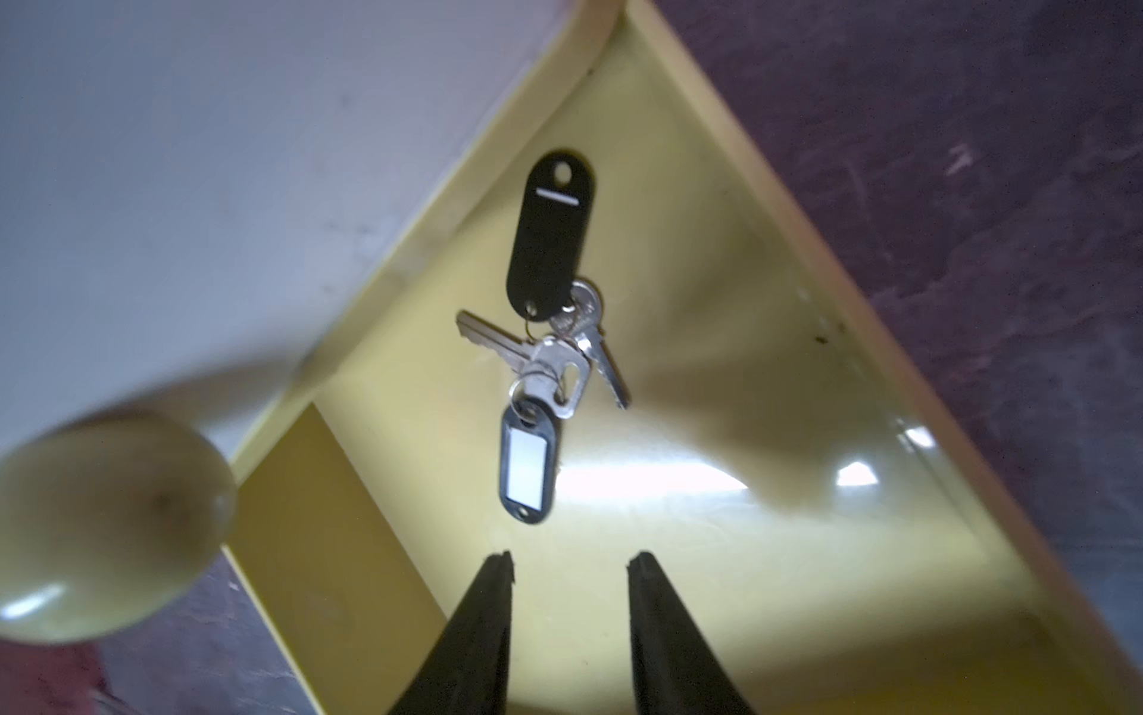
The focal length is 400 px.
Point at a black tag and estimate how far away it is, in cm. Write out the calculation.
Location: (551, 236)
Endpoints: (516, 228), (583, 243)
Size in pixels = √((583 − 516)² + (243 − 228)²) = 69 px
Real size ≈ 2.3 cm
Distance = focal length × real size / size in pixels = 400 × 2.3 / 69 = 13.3 cm
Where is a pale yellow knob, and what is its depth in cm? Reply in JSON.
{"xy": [111, 526], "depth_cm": 5.3}
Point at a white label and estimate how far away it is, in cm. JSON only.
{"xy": [525, 465], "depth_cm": 15.2}
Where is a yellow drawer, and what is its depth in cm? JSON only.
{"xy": [743, 557], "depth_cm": 12.9}
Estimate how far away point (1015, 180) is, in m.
0.09
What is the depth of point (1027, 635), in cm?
10.2
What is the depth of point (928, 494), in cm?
10.6
